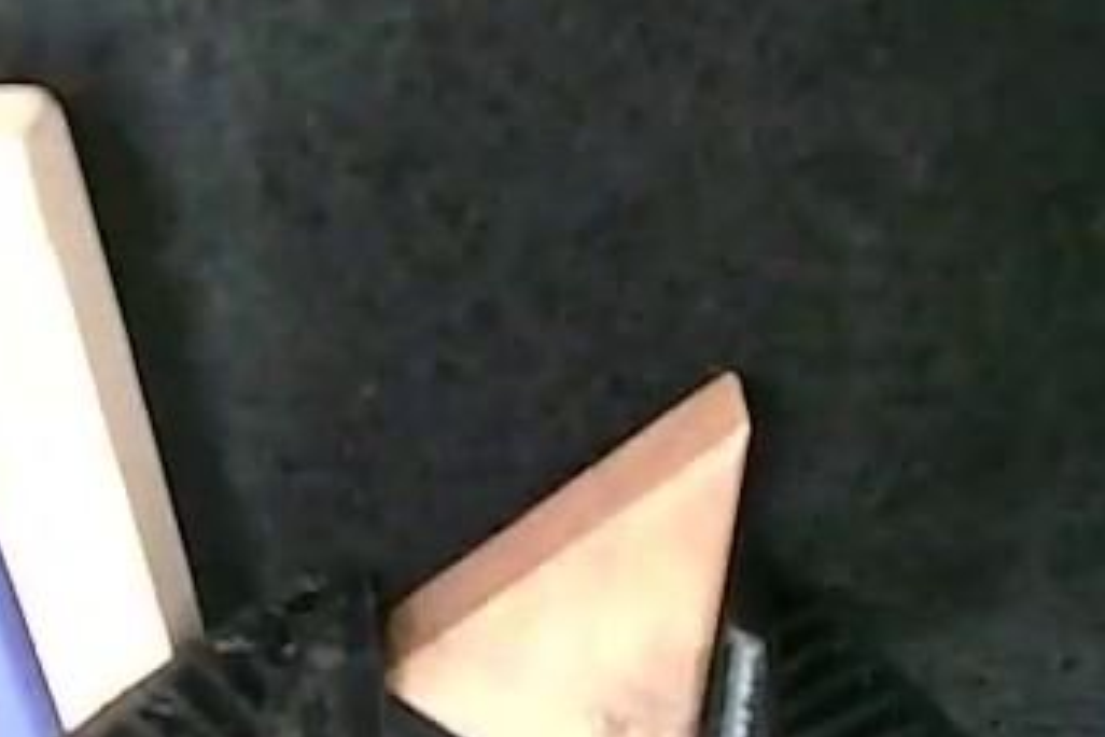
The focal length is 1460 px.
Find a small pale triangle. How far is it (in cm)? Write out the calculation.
Position in the image: (586, 615)
Endpoints: (433, 577), (719, 631)
Apparent size = √((719 − 433)² + (631 − 577)²) = 291 px
True size ≈ 2.2 cm
Depth = focal length × true size / apparent size = 1460 × 2.2 / 291 = 11.0 cm
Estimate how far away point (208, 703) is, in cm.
10.4
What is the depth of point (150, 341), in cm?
10.0
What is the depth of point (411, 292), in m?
0.098
